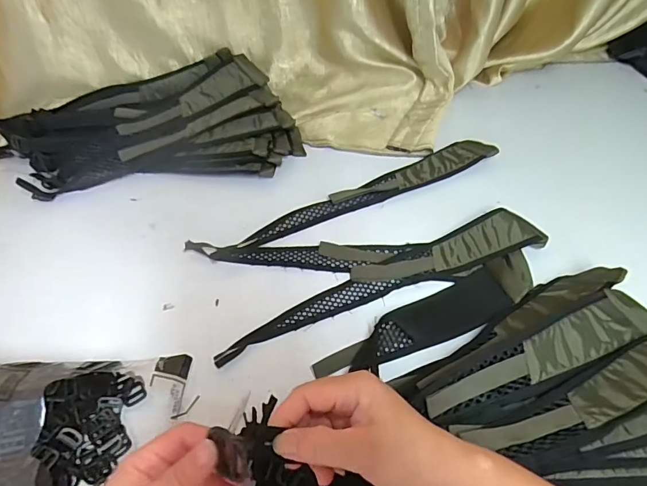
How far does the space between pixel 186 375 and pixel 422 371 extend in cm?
28.1

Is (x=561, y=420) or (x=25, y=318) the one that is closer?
(x=561, y=420)

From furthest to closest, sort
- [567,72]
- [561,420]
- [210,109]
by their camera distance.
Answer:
1. [567,72]
2. [210,109]
3. [561,420]

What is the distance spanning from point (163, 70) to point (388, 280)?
2.036ft

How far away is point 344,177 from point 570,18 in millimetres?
498

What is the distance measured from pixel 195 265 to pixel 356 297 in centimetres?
24.5

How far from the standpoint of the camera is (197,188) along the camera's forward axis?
2.469 feet

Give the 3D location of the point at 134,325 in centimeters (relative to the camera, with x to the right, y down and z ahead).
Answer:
(-25.8, 11.2, 60.5)

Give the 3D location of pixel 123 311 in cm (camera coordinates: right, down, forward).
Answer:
(-28.0, 9.6, 62.0)

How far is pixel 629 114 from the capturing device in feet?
2.849

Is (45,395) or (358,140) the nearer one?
(45,395)

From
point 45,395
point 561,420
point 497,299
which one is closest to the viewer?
point 561,420

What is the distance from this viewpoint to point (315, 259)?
0.655 m

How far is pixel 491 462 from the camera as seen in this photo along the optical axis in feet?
0.936

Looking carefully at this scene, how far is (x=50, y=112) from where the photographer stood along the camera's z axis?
0.822 meters

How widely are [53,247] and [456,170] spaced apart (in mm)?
665

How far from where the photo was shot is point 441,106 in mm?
854

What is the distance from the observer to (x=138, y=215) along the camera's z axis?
728mm

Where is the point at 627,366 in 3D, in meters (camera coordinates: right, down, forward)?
(0.306, 0.124, 0.446)

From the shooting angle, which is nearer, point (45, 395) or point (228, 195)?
point (45, 395)

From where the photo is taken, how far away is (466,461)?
11.09 inches

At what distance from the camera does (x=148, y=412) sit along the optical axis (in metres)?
0.527

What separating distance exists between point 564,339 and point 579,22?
24.13 inches
